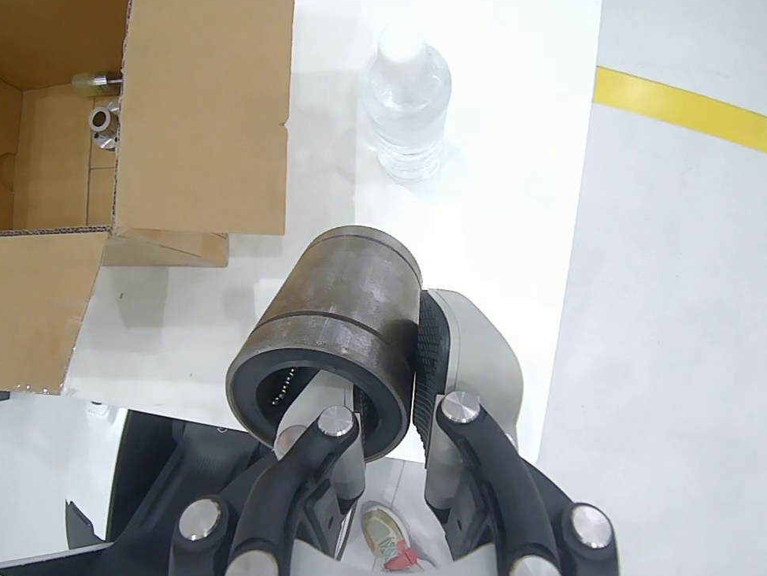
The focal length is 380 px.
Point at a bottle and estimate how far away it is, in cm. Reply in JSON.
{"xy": [408, 106], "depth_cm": 26.9}
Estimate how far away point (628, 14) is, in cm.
104.6
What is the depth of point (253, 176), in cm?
28.4
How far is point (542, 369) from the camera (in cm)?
40.2
